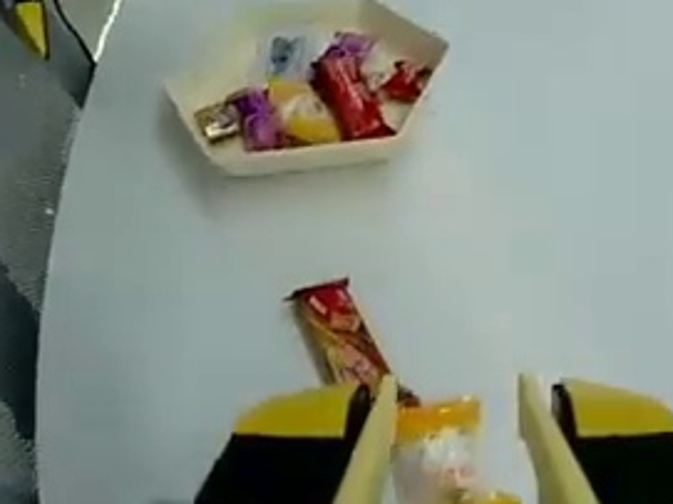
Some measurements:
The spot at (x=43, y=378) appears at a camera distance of 10.5 inches.
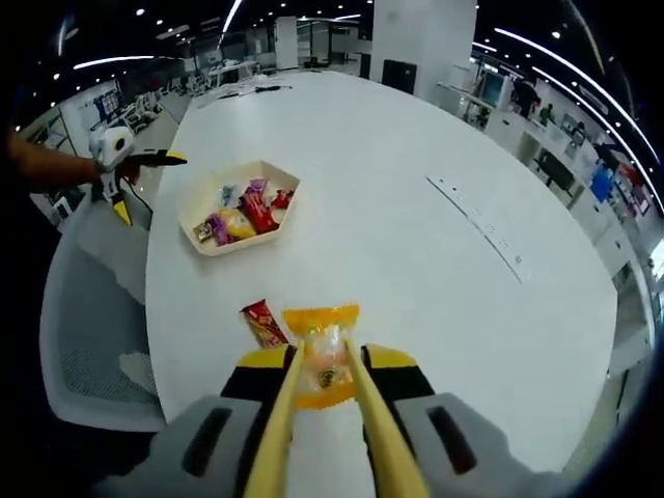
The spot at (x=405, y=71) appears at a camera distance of 71.4 inches.
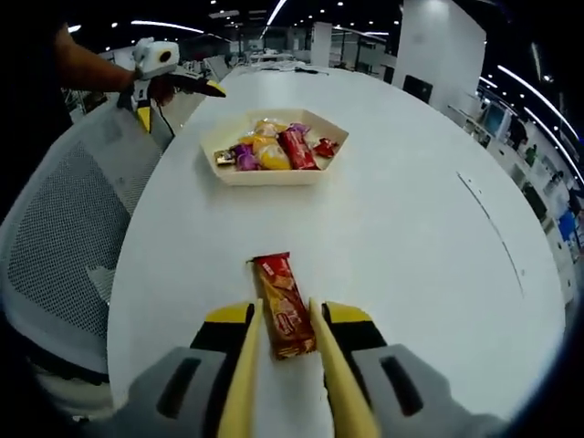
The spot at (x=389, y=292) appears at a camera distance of 5.7 inches.
